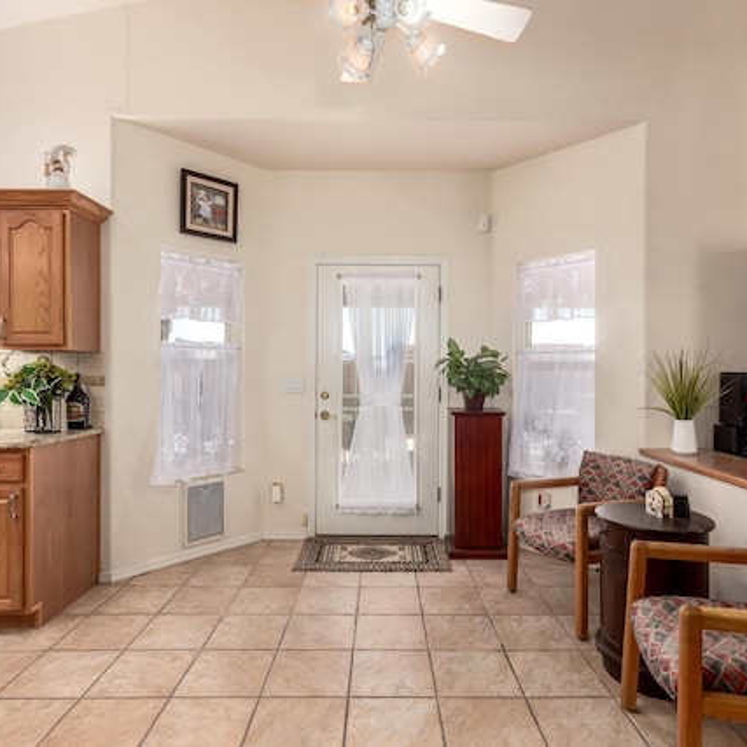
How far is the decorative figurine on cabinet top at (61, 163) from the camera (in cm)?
333.8
